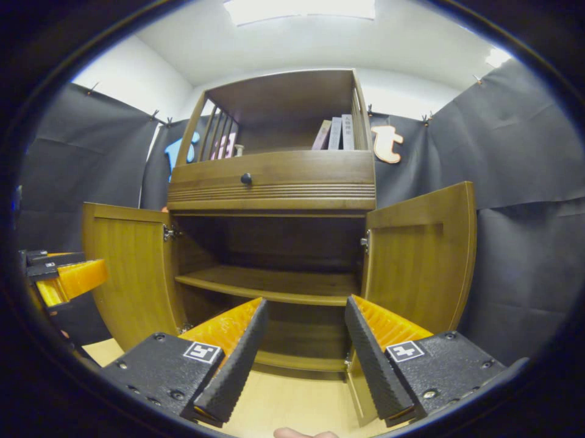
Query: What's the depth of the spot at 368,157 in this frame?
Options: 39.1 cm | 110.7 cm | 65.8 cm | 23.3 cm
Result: 39.1 cm
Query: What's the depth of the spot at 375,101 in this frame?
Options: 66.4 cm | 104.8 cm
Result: 104.8 cm
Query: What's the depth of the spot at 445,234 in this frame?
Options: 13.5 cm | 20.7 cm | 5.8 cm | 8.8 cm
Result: 13.5 cm
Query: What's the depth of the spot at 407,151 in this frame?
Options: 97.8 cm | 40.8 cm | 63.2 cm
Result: 97.8 cm
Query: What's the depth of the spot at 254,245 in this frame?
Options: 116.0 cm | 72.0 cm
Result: 72.0 cm
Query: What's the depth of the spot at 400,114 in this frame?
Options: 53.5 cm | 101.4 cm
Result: 101.4 cm
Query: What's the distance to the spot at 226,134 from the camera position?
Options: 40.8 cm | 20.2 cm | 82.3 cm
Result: 82.3 cm
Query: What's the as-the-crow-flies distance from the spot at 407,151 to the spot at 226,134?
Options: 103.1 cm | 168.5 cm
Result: 103.1 cm
